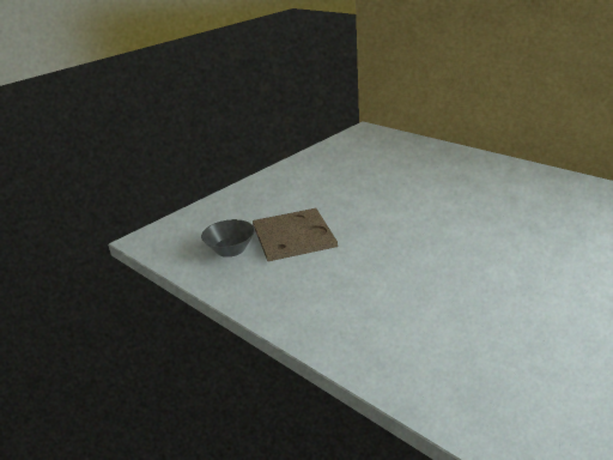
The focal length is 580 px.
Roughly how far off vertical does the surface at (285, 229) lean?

about 90 degrees

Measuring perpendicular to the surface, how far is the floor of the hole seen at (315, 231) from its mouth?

about 6 mm

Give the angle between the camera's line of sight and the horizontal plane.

about 30 degrees

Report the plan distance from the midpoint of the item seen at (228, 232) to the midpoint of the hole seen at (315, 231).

about 165 mm

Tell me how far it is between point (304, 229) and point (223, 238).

about 160 mm

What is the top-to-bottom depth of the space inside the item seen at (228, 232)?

about 30 mm

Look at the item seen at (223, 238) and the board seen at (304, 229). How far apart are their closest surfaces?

about 18 mm

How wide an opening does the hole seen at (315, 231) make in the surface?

about 46 mm

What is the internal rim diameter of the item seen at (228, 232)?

about 97 mm

